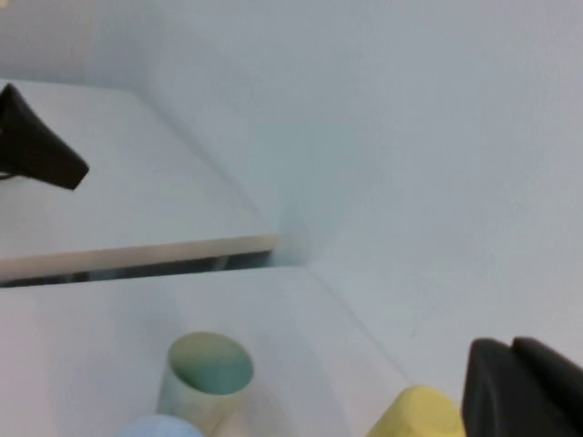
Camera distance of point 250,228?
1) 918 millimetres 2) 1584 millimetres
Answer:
1
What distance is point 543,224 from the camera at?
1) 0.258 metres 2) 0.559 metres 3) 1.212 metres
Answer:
2
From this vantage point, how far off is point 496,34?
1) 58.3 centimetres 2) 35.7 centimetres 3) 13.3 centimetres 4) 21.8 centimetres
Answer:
1
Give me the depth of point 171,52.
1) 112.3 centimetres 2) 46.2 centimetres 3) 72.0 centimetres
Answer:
1
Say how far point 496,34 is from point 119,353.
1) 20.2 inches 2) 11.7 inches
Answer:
1
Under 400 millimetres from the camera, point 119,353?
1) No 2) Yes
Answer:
1
